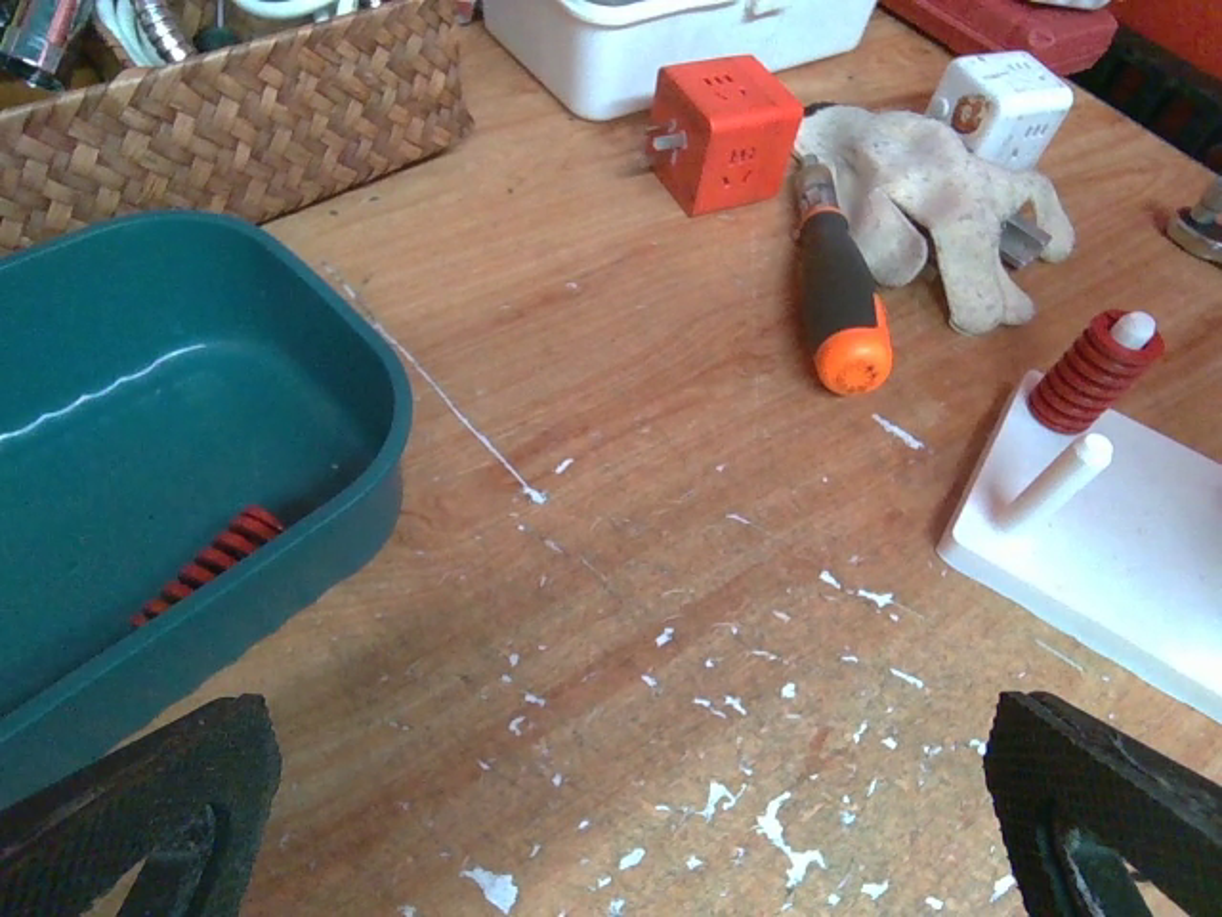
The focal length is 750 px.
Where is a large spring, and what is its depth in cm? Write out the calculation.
Pixel: (1114, 352)
Opposite edges: (1041, 423), (1146, 317)
Size in the image = sqrt((1146 - 1041)^2 + (423 - 317)^2) = 149 px
Actual size: about 6.1 cm
Depth = focal length * actual size / size in the image = 750 * 6.1 / 149 = 30.7 cm
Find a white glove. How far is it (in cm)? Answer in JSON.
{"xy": [905, 170], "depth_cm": 40.6}
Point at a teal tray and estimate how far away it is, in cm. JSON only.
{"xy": [188, 377], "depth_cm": 31.6}
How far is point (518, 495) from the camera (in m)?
0.308
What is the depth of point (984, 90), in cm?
43.5
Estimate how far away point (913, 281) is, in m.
0.413
